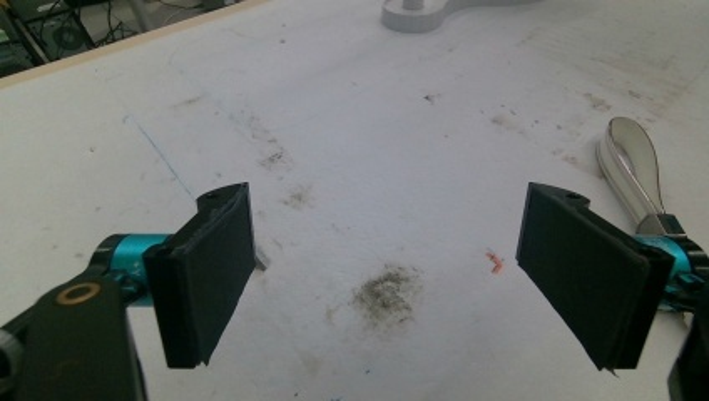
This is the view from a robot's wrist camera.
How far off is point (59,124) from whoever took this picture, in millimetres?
roughly 262 mm
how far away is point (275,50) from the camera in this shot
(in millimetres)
roughly 323 mm
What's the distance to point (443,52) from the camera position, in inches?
roughly 12.1 in
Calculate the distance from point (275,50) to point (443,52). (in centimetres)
roughly 14.8 cm
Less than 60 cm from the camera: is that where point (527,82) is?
yep
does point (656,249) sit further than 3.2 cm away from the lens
yep
